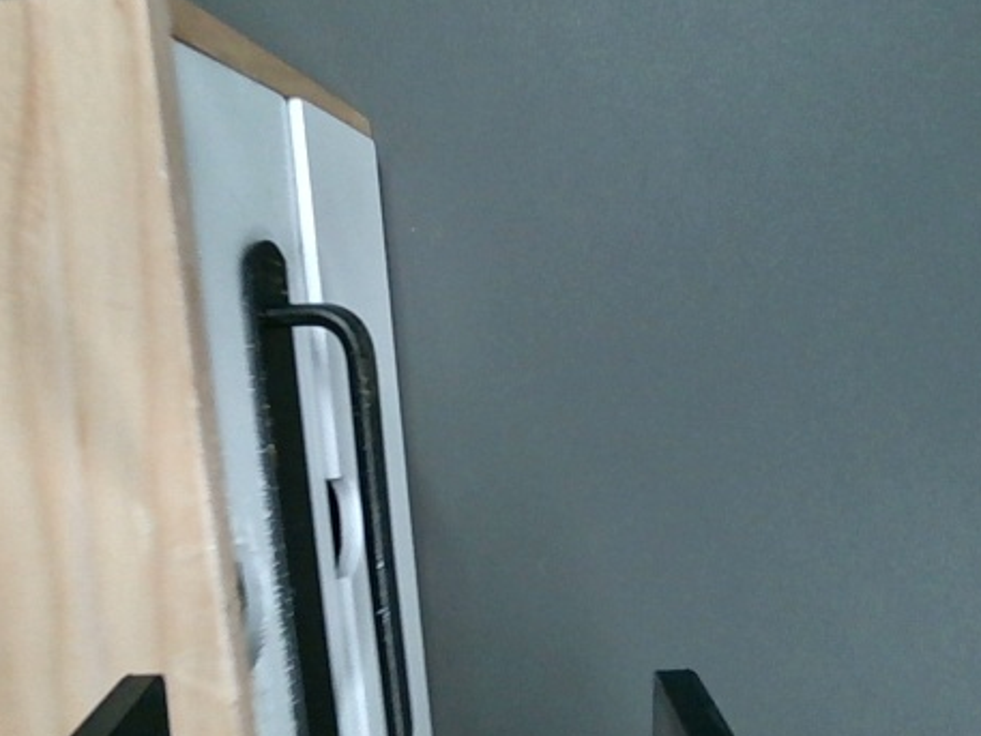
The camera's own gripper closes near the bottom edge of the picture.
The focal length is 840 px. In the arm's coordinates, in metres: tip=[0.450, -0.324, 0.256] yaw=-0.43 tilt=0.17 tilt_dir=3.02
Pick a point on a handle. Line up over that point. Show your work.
Handle: at (376, 533)
Going straight down, the gripper lands at: (528, 463)
Gap right in the image ≈ -0.038 m
Gap up in the image ≈ 0.007 m, ignoring height (the point only appears below the landing spot because of the viewpoint)
Image right, in the arm's axes = (cos(yaw), sin(yaw)) = (cos(-0.43), sin(-0.43)) = (0.909, -0.417)
Image up, in the arm's axes = (-sin(yaw), cos(yaw)) = (0.417, 0.909)
Move = gap right × image right + gap up × image up = -0.038 × (0.909, -0.417) + 0.007 × (0.417, 0.909) = (-0.032, 0.022) m
Target = tip + move = (0.450, -0.324) + (-0.032, 0.022) = (0.418, -0.302) m
Distance to move = √((-0.032)² + 0.022²) = 0.039 m
Lined up already (within 0.02 m)? 0.039 ≥ 0.02, so no
